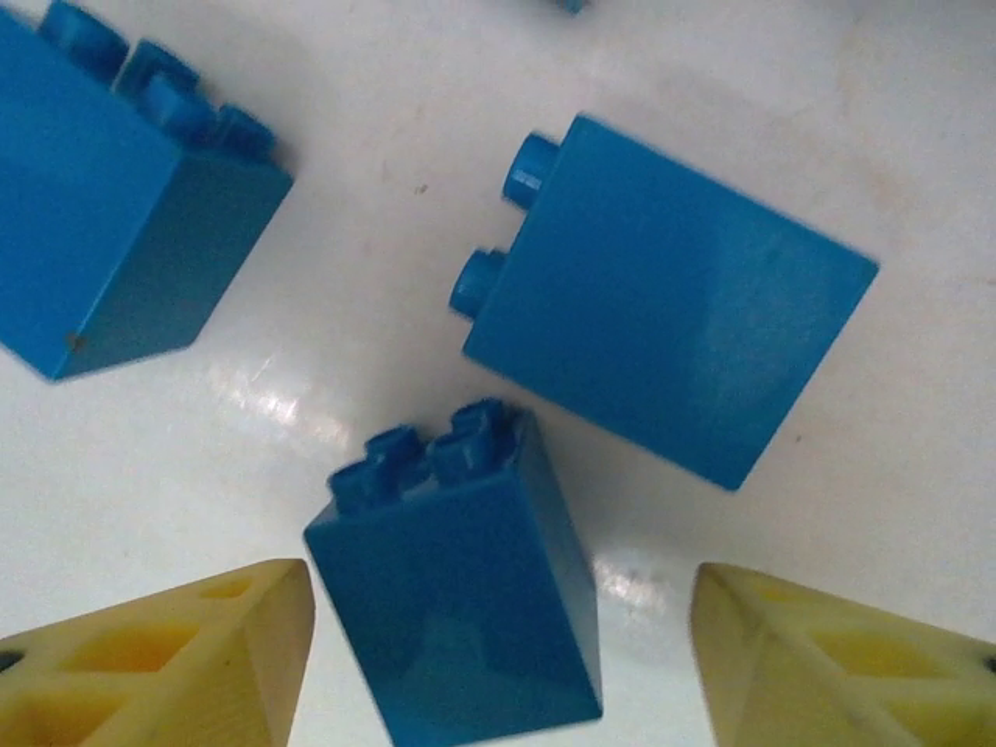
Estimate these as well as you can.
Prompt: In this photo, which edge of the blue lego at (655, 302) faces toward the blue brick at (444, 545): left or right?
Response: left

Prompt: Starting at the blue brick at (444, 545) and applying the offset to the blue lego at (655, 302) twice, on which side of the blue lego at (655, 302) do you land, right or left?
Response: right

